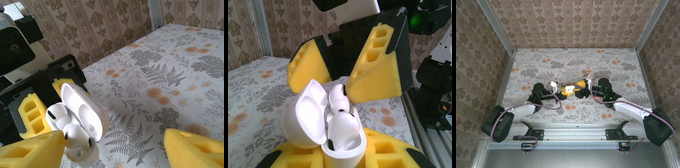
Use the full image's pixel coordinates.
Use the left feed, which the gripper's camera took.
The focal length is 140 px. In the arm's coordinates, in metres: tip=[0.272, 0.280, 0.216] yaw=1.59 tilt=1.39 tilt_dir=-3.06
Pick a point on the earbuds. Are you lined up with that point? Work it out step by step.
Earbuds: pixel (74, 136)
Spot straight below the gripper: (114, 135)
Gap right in the image ~ -0.026 m
Gap up in the image ~ 0.000 m
Image right, in the arm's axes = (cos(yaw), sin(yaw)) = (cos(1.59), sin(1.59)) = (-0.019, 1.000)
Image up, in the arm's axes = (-sin(yaw), cos(yaw)) = (-1.000, -0.019)
Move = gap right * image right + gap up * image up = -0.026 * (-0.019, 1.000) + 0.000 * (-1.000, -0.019) = (0.000, -0.026) m
Goal = tip + move = (0.272, 0.280) + (0.000, -0.026) = (0.272, 0.254) m
Length of the move = sqrt(0.000**2 + (-0.026)**2) = 0.026 m
Lined up (within 0.02 m)? 0.026 >= 0.02, so no
